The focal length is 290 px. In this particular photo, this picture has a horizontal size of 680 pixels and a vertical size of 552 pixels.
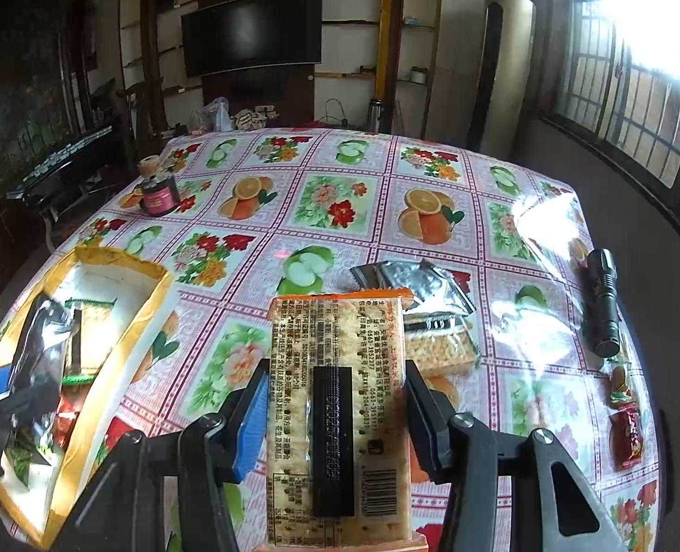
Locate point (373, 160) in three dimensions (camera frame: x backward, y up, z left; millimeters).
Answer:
(-393, 170, -49)

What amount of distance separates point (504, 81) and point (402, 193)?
5.755ft

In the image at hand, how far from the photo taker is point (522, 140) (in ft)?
4.896

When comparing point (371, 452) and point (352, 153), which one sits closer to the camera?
point (371, 452)

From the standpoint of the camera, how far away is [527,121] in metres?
1.419

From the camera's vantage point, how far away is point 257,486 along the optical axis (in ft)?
0.456

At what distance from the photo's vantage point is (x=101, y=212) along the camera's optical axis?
36.9 centimetres

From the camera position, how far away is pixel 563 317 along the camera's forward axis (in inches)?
9.67

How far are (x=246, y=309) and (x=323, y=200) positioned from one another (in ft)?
0.592

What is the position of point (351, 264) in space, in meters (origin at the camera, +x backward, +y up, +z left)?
(-0.290, 0.012, -0.011)

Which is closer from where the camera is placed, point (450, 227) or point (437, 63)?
point (450, 227)

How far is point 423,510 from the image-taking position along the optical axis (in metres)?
0.129

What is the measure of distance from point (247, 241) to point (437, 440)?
0.967 ft

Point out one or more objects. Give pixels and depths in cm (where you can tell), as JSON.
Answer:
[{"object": "box", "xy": [156, 303], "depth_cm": 20.7}, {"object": "dark jar", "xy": [158, 194], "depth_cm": 33.8}, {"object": "black flashlight", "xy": [604, 298]}, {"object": "silver packet", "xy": [414, 280], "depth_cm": 24.5}, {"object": "clear cracker pack", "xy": [442, 344]}, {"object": "orange-edged cracker pack", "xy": [336, 349], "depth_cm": 10.6}]

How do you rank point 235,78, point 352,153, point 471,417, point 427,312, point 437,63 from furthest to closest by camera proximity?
1. point 235,78
2. point 437,63
3. point 352,153
4. point 427,312
5. point 471,417

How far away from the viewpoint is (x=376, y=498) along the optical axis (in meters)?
0.073

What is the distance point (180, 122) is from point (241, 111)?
0.769 metres

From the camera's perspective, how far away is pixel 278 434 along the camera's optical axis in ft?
0.289
